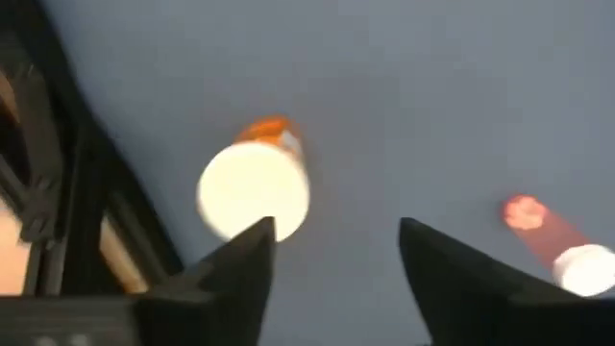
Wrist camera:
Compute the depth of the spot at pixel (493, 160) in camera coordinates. 18.9 centimetres
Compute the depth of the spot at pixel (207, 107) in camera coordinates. 17.8 centimetres
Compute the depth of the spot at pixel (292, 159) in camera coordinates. 12.8 centimetres
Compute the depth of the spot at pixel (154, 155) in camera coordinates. 19.2 centimetres
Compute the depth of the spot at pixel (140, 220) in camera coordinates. 19.7 centimetres
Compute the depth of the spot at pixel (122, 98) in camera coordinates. 17.6 centimetres
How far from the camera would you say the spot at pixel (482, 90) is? 17.1 centimetres
